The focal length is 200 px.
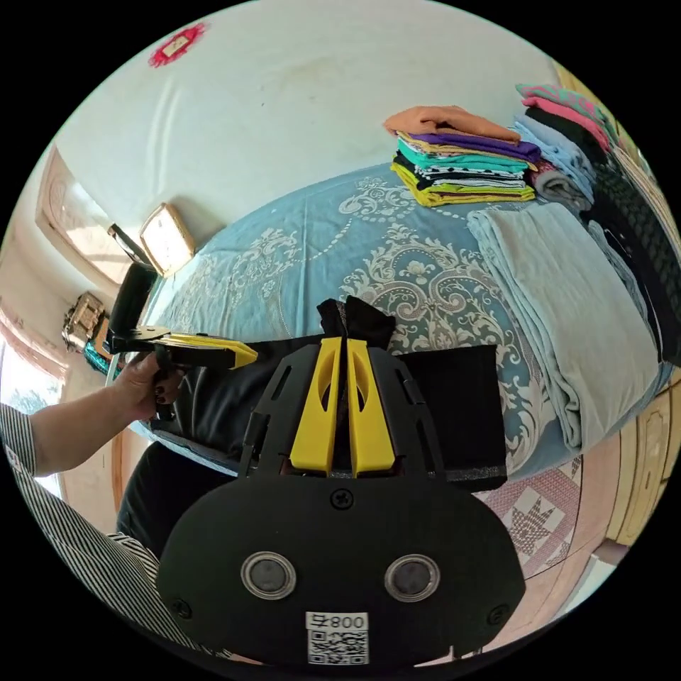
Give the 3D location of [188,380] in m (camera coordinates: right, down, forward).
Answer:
(-0.441, 0.094, 0.463)

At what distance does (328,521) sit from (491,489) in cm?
30.8

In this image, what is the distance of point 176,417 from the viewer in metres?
0.426

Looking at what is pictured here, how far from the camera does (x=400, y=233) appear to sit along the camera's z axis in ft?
1.462

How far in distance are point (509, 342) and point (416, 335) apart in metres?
0.163

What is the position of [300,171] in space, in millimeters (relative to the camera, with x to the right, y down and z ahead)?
(-203, -839, 718)

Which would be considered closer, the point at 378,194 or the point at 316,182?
the point at 378,194

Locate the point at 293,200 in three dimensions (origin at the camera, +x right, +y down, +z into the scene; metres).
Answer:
(-0.227, -0.671, 0.750)

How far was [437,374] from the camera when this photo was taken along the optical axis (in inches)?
10.75

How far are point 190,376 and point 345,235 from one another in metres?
0.593

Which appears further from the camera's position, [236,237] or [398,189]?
[236,237]

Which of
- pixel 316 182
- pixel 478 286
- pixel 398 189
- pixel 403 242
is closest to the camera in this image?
pixel 478 286

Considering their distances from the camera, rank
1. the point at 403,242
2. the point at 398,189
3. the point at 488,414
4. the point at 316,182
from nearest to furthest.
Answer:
the point at 488,414
the point at 403,242
the point at 398,189
the point at 316,182

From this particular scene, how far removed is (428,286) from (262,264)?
51.9 cm

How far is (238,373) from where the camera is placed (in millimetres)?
401

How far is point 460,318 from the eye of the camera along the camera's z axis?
31.1 cm

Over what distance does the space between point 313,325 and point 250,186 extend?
0.942 metres

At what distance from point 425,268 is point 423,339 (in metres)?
0.166

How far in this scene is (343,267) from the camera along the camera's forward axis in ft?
1.486

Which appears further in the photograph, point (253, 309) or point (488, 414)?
point (253, 309)

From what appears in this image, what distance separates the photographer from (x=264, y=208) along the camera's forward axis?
823 mm

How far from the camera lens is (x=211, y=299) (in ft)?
2.072

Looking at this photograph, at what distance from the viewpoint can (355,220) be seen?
0.530 metres
